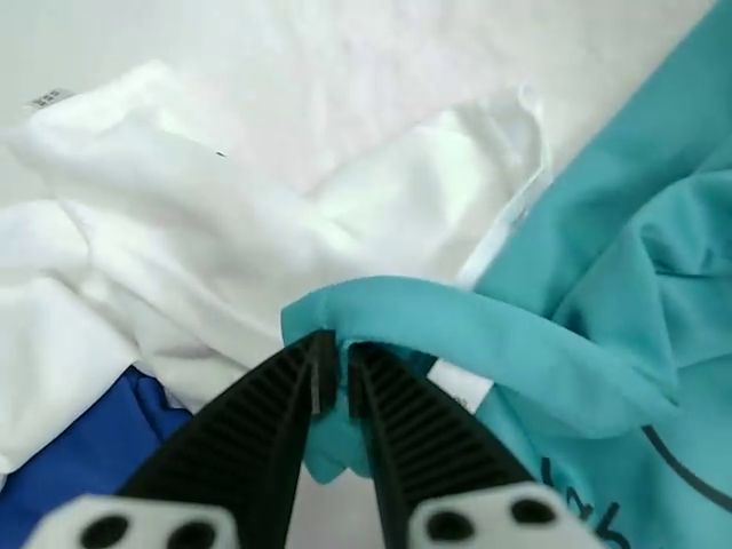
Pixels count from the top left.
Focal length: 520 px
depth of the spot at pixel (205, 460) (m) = 0.088
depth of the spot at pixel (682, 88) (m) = 0.138
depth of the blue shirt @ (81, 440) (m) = 0.193
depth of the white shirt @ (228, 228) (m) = 0.175
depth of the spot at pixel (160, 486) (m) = 0.081
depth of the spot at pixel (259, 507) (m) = 0.080
